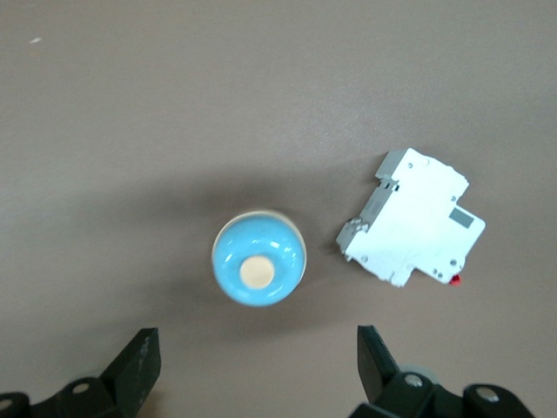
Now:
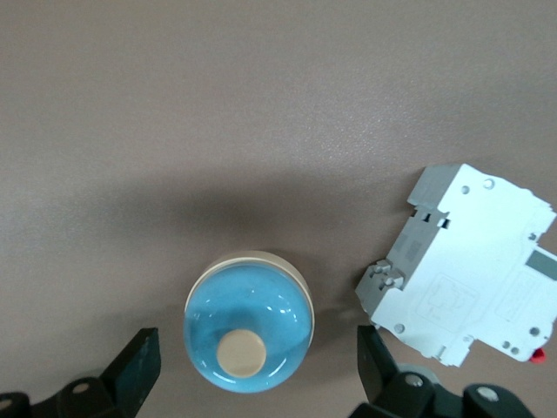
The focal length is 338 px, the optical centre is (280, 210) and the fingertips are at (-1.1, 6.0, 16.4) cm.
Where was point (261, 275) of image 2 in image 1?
[269, 222]
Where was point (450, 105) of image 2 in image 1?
[407, 108]
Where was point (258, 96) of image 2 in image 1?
[269, 95]
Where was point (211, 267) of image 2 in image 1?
[230, 220]
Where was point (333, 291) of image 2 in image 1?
[320, 239]
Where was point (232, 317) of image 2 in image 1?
[250, 249]
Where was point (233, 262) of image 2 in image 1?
[247, 215]
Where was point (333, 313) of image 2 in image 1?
[320, 255]
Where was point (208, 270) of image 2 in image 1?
[228, 222]
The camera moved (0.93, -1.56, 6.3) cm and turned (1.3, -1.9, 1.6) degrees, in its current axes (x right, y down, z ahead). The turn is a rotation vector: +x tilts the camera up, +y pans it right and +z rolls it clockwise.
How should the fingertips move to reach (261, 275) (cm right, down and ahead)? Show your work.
In image 1: (269, 222)
Lens distortion: small
Without the rotation = (269, 222) rotated by (-1.3, 1.9, -1.6) degrees = (281, 230)
Parallax in y = 230 - 275 = -45 px
Pixels from centre = 230 - 210 = 20 px
Depth = (focal length × move down - pixels from centre × move ahead) / parallax = (338 × (-1.56) - 20 × 6.3) / (-45) = (-527.28 - 126) / (-45) = -653.28 / (-45) = 14.5 cm
Right of the camera = (x - centre x) × depth / focal length = (261 - 280) × 14.5 / 338 = -0.8 cm
Down from the camera = (y - centre y) × depth / focal length = (275 - 210) × 14.5 / 338 = 2.8 cm
Offset = (right, down, depth) - fingertips = (-0.8, 2.8, 14.5) - (-1.1, 6.0, 16.4) = (0.3, -3.2, -1.9) cm
Would closing now pinch that exact spot? no
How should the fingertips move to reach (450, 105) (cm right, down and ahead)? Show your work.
In image 1: (407, 108)
Lens distortion: small
Without the rotation = (407, 108) rotated by (-1.3, 1.9, -1.6) degrees = (416, 111)
Parallax in x = 416 - 450 = -34 px
Pixels from centre = 416 - 280 = 136 px
Depth = (focal length × move right - pixels from centre × move ahead) / parallax = (338 × 0.93 - 136 × 6.3) / (-34) = (314.34 - 856.8) / (-34) = -542.46 / (-34) = 16.0 cm
Right of the camera = (x - centre x) × depth / focal length = (450 - 280) × 16.0 / 338 = 8.0 cm
Down from the camera = (y - centre y) × depth / focal length = (105 - 210) × 16.0 / 338 = -5.0 cm
Offset = (right, down, depth) - fingertips = (8.0, -5.0, 16.0) - (-1.1, 6.0, 16.4) = (9.1, -11.0, -0.4) cm
Would closing now pinch that exact spot? no
